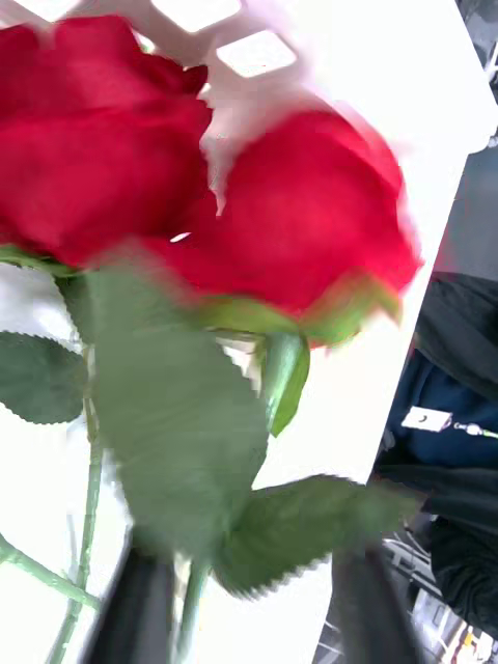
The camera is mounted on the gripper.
I wonder if the point at (83,492) is further away from the camera than the point at (32,403).
Yes
I wonder if the point at (24,319) is further away from the camera than the point at (58,494).
No
Give me the range from the camera to the point at (35,420). I need it in cm.
About 15.9 cm
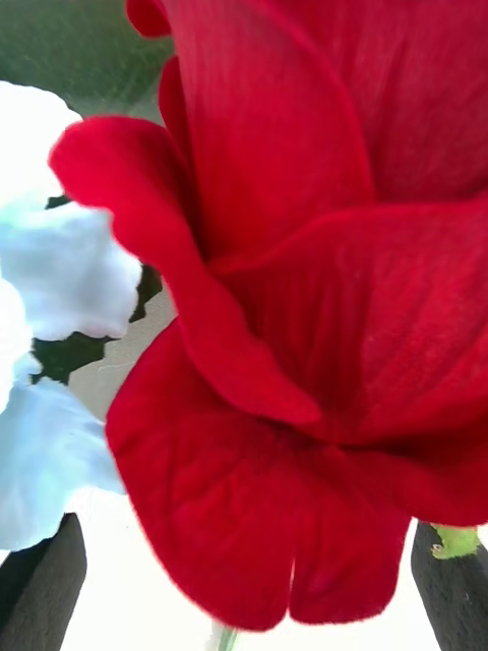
I wonder if the point at (137,618) is further away from the camera than the point at (72,8).
Yes
I wonder if the point at (134,580) is further away from the camera than the point at (84,98).
Yes
Give me the range from the camera to the point at (106,589). I need it in cm.
About 12.9 cm
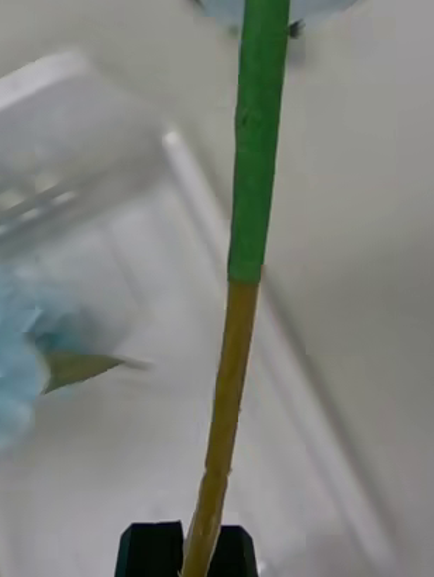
Give me the range from the camera to the point at (299,411). I need it in cm.
About 36.1 cm
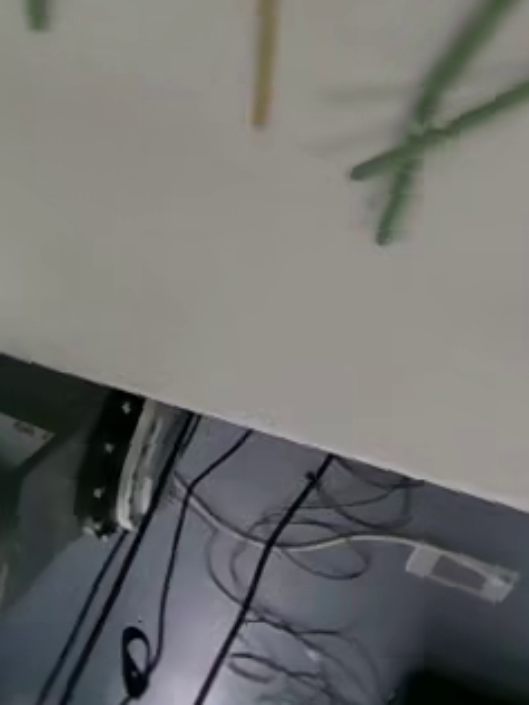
Give me the range from the camera to the point at (123,471). I need it in cm.
About 67.4 cm
